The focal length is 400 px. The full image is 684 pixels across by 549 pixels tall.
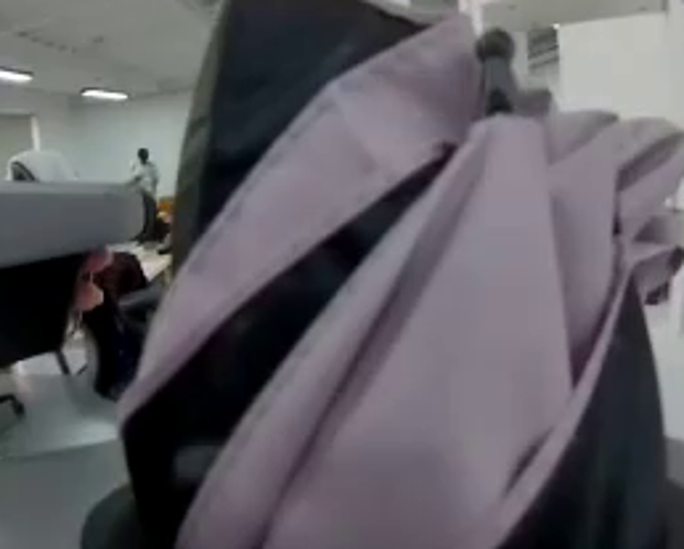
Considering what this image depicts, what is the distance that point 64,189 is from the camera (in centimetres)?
13.7

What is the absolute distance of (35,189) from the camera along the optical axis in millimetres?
131

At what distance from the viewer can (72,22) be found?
3.018m

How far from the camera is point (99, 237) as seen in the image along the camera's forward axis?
151 millimetres

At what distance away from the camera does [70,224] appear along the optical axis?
14.1 cm

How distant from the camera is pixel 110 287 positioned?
1.222m

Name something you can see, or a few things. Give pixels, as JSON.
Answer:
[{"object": "umbrella", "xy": [404, 338]}]
